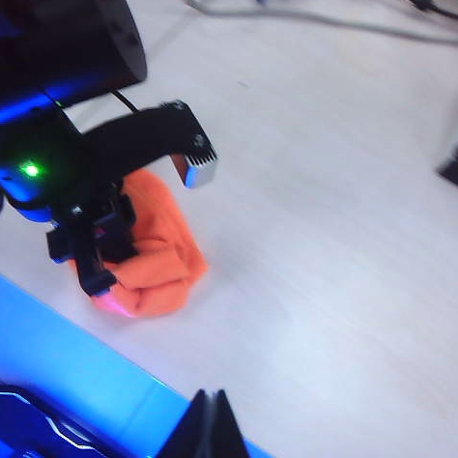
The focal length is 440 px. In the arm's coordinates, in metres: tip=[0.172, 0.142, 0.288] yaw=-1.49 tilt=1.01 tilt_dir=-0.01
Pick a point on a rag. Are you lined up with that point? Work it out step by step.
Rag: pixel (158, 254)
Where the gripper would land if lowered vertically: (185, 426)
Gap right in the picture: about -0.032 m
Gap up in the picture: about 0.115 m
Picture right, in the arm's axes = (cos(yaw), sin(yaw)) = (cos(-1.49), sin(-1.49)) = (0.081, -0.997)
Picture up, in the arm's axes = (-sin(yaw), cos(yaw)) = (0.997, 0.081)
Move = gap right * picture right + gap up * picture up = -0.032 * (0.081, -0.997) + 0.115 * (0.997, 0.081) = (0.112, 0.041) m
New position = tip + move = (0.172, 0.142) + (0.112, 0.041) = (0.284, 0.183) m
Distance to move = sqrt(0.112^2 + 0.041^2) = 0.119 m
Lined up (within 0.02 m)? 0.119 >= 0.02, so no
